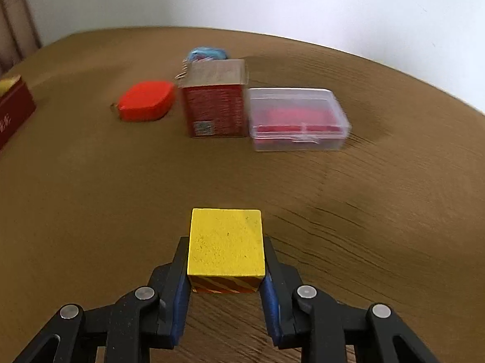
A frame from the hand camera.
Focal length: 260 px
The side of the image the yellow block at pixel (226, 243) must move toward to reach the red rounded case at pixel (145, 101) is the left.
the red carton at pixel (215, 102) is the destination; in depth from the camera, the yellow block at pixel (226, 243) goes farther
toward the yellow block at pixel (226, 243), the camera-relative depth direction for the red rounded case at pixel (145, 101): closer
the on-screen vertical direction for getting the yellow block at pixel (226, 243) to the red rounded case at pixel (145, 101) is up
